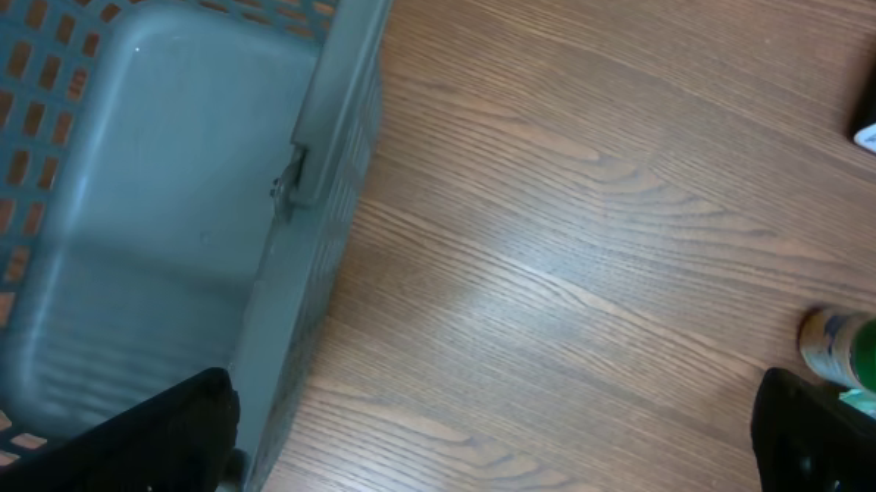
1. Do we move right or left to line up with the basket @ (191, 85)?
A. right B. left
B.
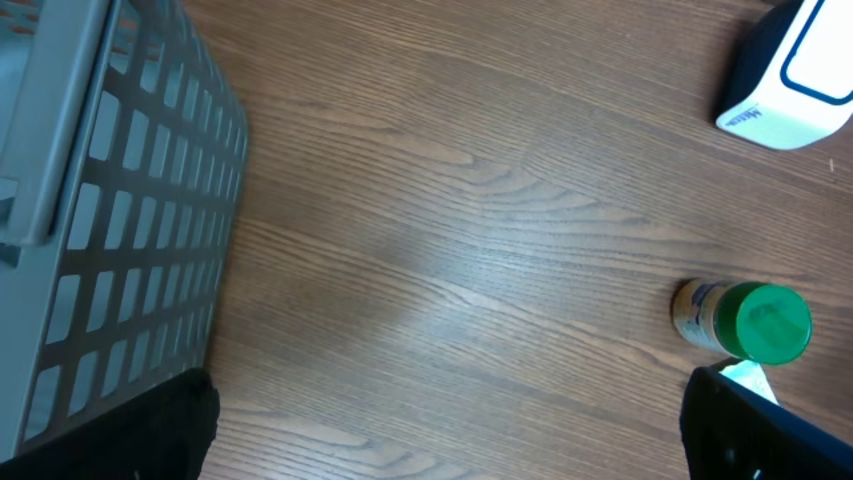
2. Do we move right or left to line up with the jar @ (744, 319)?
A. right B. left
A.
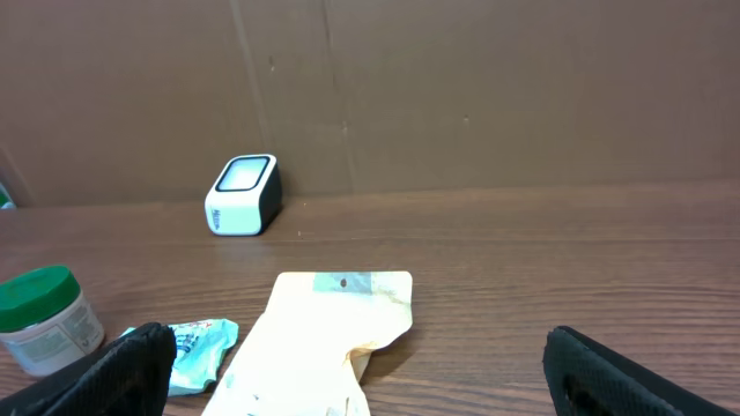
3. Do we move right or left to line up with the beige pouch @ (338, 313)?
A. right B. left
B.
